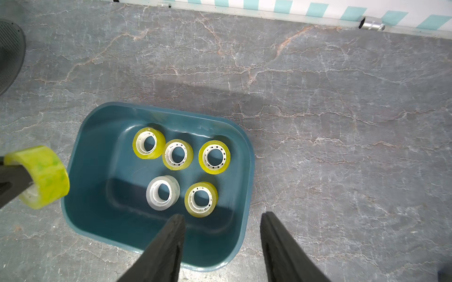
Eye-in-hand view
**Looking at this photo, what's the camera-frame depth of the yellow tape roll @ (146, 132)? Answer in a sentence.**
In camera coordinates, the yellow tape roll @ (146, 132) has a depth of 25.6 cm.

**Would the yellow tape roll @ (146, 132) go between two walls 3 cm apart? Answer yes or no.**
No

